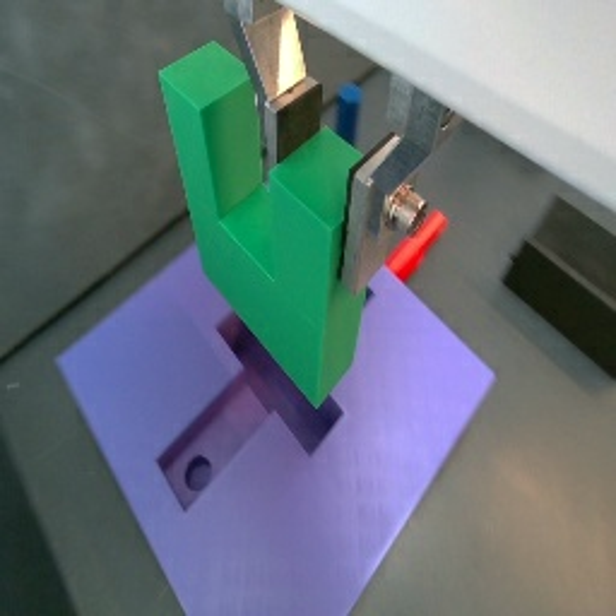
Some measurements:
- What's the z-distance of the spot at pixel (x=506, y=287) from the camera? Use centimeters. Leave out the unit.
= 37.7
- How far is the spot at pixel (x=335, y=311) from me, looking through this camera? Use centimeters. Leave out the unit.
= 15.4
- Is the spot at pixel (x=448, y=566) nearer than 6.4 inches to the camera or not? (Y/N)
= N.
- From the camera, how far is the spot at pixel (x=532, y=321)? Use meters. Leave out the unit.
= 0.361
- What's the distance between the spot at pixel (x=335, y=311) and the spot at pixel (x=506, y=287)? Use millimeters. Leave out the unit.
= 296
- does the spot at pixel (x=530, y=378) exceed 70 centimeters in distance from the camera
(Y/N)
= N.
